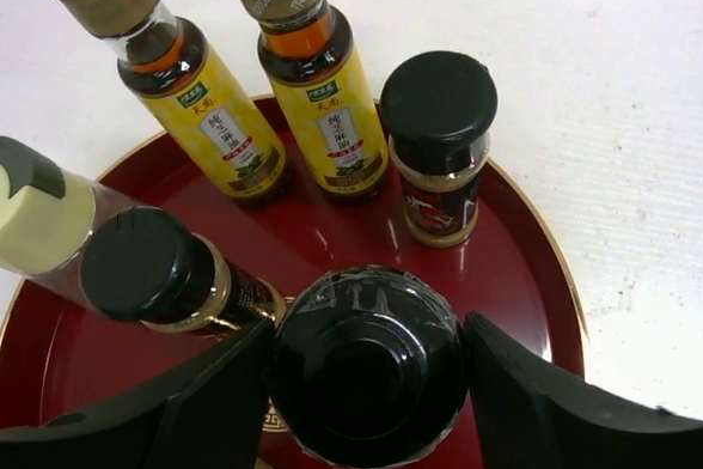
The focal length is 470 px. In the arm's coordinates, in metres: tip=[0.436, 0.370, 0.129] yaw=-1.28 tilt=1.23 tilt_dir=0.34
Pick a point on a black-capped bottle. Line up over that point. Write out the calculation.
Black-capped bottle: at (367, 376)
Going straight down, the gripper lands at: (369, 327)
Offset right in the picture ~ 0.004 m
Offset up in the picture ~ -0.018 m
Picture right, in the arm's axes = (cos(yaw), sin(yaw)) = (cos(-1.28), sin(-1.28)) = (0.287, -0.958)
Picture up, in the arm's axes = (-sin(yaw), cos(yaw)) = (0.958, 0.287)
Move = offset right * picture right + offset up * picture up = 0.004 * (0.287, -0.958) + (-0.018) * (0.958, 0.287) = (-0.016, -0.009) m
New position = tip + move = (0.436, 0.370) + (-0.016, -0.009) = (0.420, 0.361) m
Length of the move = sqrt((-0.016)**2 + (-0.009)**2) = 0.018 m
Lined up before moving (within 0.02 m)? 0.018 < 0.02, so yes
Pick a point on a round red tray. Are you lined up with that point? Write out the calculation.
Round red tray: at (67, 358)
Going straight down, the gripper lands at: (369, 327)
Offset right in the picture ~ -0.194 m
Offset up in the picture ~ 0.012 m, after correcting for the viewing angle (in raw pixels, the point is below the landing spot)
Picture right, in the arm's axes = (cos(yaw), sin(yaw)) = (cos(-1.28), sin(-1.28)) = (0.287, -0.958)
Picture up, in the arm's axes = (-sin(yaw), cos(yaw)) = (0.958, 0.287)
Move = offset right * picture right + offset up * picture up = -0.194 * (0.287, -0.958) + 0.012 * (0.958, 0.287) = (-0.044, 0.189) m
New position = tip + move = (0.436, 0.370) + (-0.044, 0.189) = (0.392, 0.559) m
Length of the move = sqrt((-0.044)**2 + 0.189**2) = 0.194 m
Lined up (within 0.02 m)? 0.194 >= 0.02, so no
